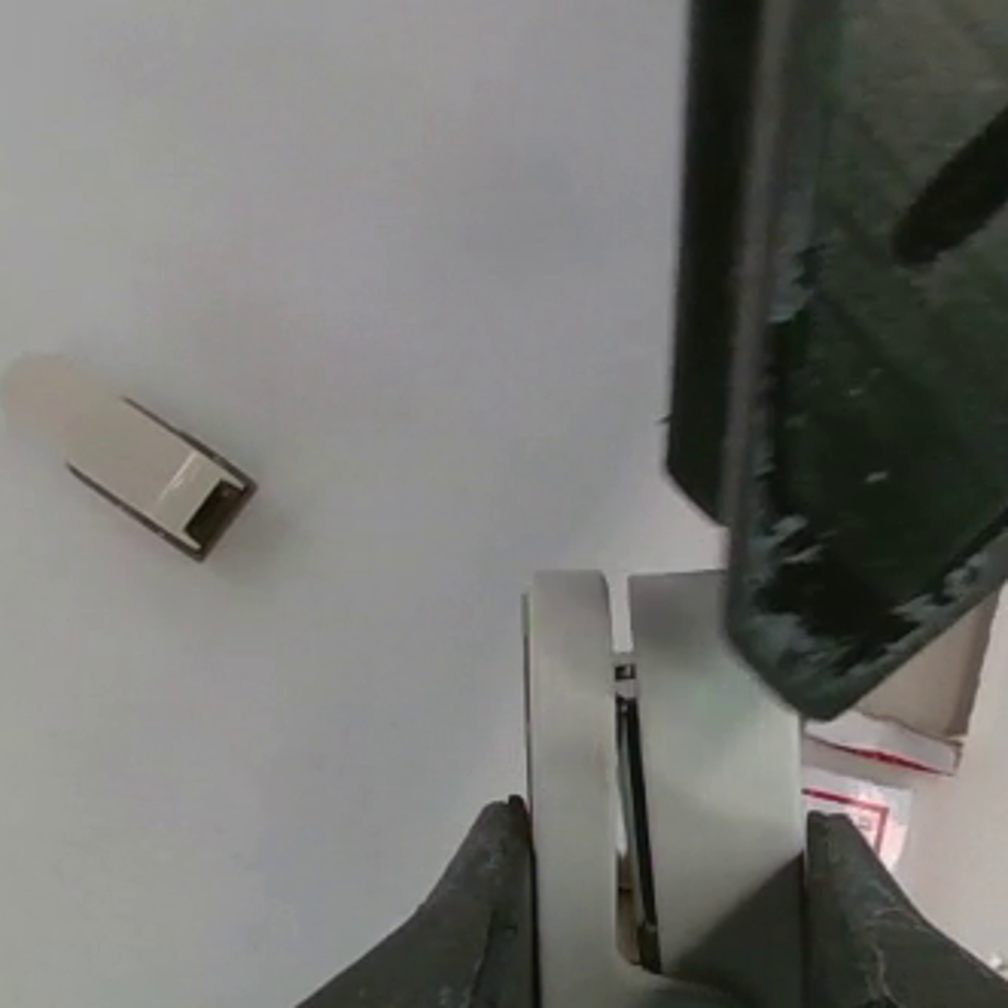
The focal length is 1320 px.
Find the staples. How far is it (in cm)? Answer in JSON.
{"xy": [141, 464], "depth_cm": 33.9}
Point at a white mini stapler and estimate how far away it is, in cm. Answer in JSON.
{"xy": [656, 954], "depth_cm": 13.2}
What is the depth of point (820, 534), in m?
0.10
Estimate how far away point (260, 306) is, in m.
0.38
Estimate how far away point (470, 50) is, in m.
0.40
